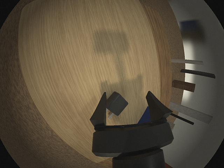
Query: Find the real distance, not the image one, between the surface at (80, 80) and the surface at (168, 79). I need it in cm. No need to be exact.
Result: Just about 40 centimeters.
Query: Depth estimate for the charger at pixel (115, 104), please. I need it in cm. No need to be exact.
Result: I'd estimate 16 centimeters.
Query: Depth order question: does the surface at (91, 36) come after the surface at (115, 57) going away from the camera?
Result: no
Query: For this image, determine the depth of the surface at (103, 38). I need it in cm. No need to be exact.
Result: Looks like 15 centimeters.
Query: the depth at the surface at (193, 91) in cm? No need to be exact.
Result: Close to 115 centimeters.
